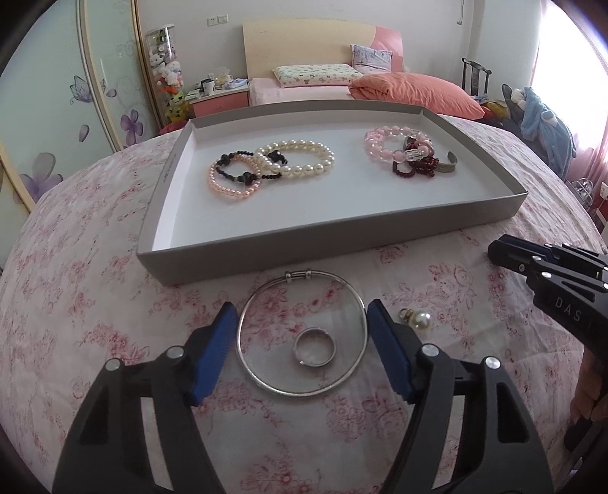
- How far apart, point to point, are pixel [167, 166] and pixel [315, 263] (m)?
= 0.145
- How far apart, point to point, are pixel [434, 145] and pixel [150, 84] (m)?
= 2.209
- How far apart, point to point, are pixel [398, 131] and pixel [264, 202] (m)?
= 0.194
- At what distance from the camera does pixel [398, 131] appear (m)?
= 0.244
- Say the depth of pixel [264, 202]. Use m.
= 0.175
- Camera-to-pixel [188, 95] range (m)?
= 1.408
- Which sits further from the lens, pixel [150, 84] or pixel [434, 145]?
= pixel [150, 84]
